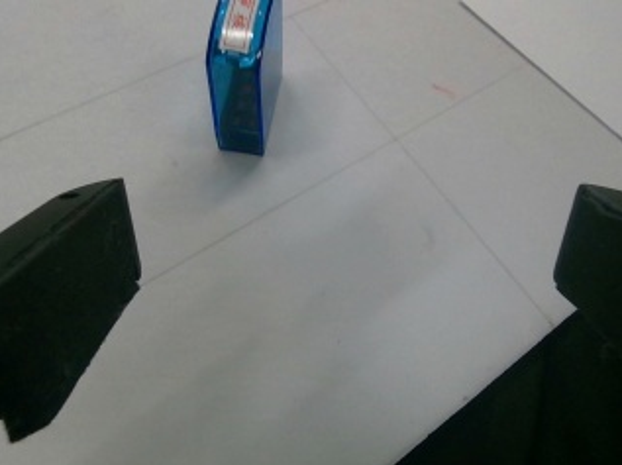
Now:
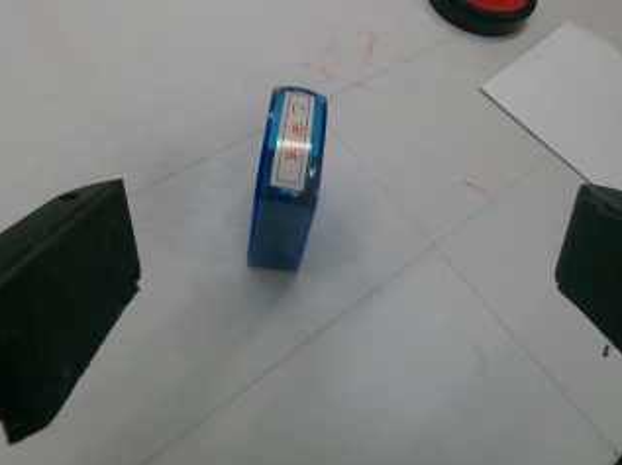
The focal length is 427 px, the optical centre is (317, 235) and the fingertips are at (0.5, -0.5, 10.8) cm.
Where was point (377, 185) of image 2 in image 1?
[345, 85]
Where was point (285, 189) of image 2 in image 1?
[231, 52]
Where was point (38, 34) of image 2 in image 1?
out of view
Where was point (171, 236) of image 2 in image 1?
[153, 123]
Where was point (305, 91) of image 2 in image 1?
out of view
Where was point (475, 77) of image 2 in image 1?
out of view
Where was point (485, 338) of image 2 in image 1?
[436, 220]
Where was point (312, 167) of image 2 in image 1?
[257, 33]
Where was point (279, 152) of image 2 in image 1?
[227, 20]
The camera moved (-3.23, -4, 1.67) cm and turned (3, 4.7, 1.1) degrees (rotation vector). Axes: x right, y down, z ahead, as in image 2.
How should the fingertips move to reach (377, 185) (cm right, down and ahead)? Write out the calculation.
Same point in image 1: (345, 85)
Lens distortion: small
With the camera's turn undone = (345, 85) rotated by (-3, -4.7, -1.1) degrees = (307, 110)
Shift in y = 110 - 185 = -75 px
Pixels from centre = 110 - 235 = -125 px
Depth = (focal length · move down - pixels from centre · move ahead) / shift = (427 · (-4) - (-125) · 1.67) / (-75) = (-1708 - (-208.75)) / (-75) = -1499.25 / (-75) = 20.0 cm
Right of the camera = (x - centre x) · depth / focal length = (377 - 317) · 20.0 / 427 = 2.8 cm
Down from the camera = (y - centre y) · depth / focal length = (185 - 235) · 20.0 / 427 = -2.3 cm
Offset = (right, down, depth) - fingertips = (2.8, -2.3, 20.0) - (0.5, -0.5, 10.8) = (2.3, -1.8, 9.2) cm
Is that point where the fingertips would close? no
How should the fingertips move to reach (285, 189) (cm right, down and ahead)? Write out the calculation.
Same point in image 1: (231, 52)
Lens distortion: small
With the camera's turn undone = (231, 52) rotated by (-3, -4.7, -1.1) degrees = (193, 77)
Shift in y = 77 - 189 = -112 px
Pixels from centre = 77 - 235 = -158 px
Depth = (focal length · move down - pixels from centre · move ahead) / shift = (427 · (-4) - (-158) · 1.67) / (-112) = (-1708 - (-263.86)) / (-112) = -1444.14 / (-112) = 12.9 cm
Right of the camera = (x - centre x) · depth / focal length = (285 - 317) · 12.9 / 427 = -1.0 cm
Down from the camera = (y - centre y) · depth / focal length = (189 - 235) · 12.9 / 427 = -1.4 cm
Offset = (right, down, depth) - fingertips = (-1.0, -1.4, 12.9) - (0.5, -0.5, 10.8) = (-1.5, -0.9, 2.1) cm
Is that point where the fingertips would close? no
